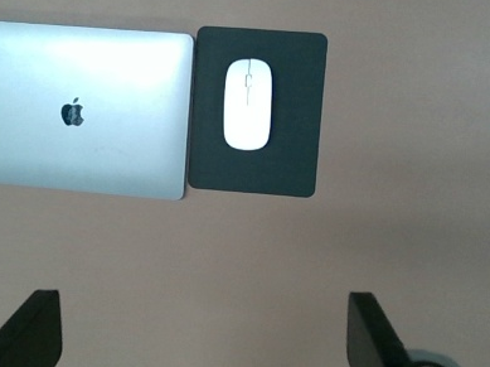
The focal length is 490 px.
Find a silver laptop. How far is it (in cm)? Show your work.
Position in the image: (69, 107)
Edge pixels: (67, 188), (78, 27)
Size in pixels = √((78 − 67)² + (188 − 27)²) = 161 px
True size ≈ 20.8 cm
Distance from the camera = focal length × true size ÷ size in pixels = 490 × 20.8 ÷ 161 = 63.3 cm
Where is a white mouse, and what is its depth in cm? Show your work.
Position in the image: (248, 80)
Edge pixels: (245, 149), (250, 59)
Size in pixels = √((250 − 245)² + (149 − 59)²) = 90 px
True size ≈ 11.2 cm
Distance from the camera = focal length × true size ÷ size in pixels = 490 × 11.2 ÷ 90 = 61.0 cm
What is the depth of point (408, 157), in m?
0.617
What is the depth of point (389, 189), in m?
0.621
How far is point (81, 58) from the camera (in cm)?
61.9
